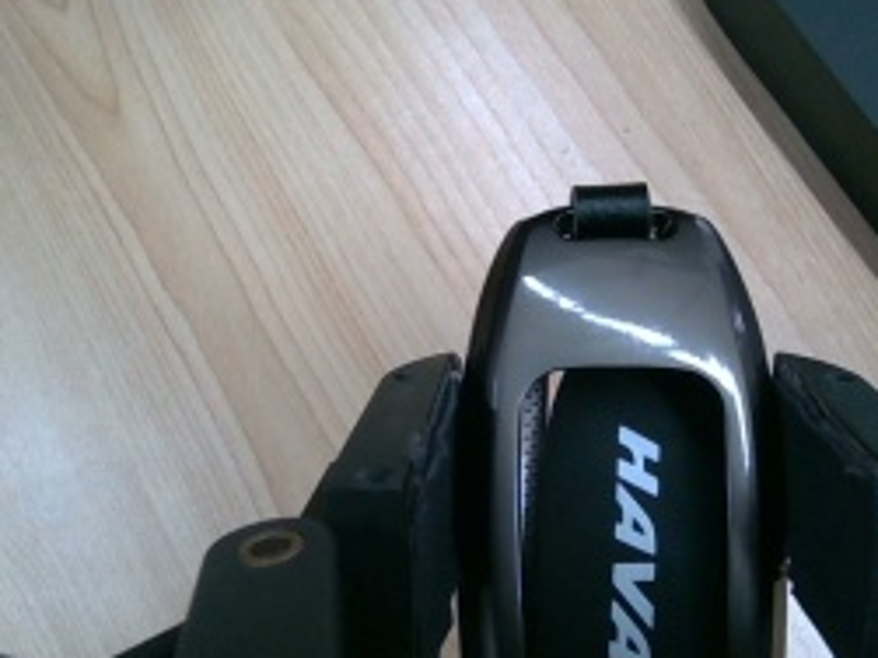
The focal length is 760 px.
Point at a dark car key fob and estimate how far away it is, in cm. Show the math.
Position in the image: (620, 628)
Opposite edges: (463, 490), (757, 484)
Apparent span = sqrt((757 - 463)^2 + (490 - 484)^2) = 294 px
Physical span: about 3.4 cm
Depth = focal length * physical span / apparent span = 760 * 3.4 / 294 = 8.8 cm
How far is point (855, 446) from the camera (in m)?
0.076
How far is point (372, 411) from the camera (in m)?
0.086
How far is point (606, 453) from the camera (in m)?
0.088
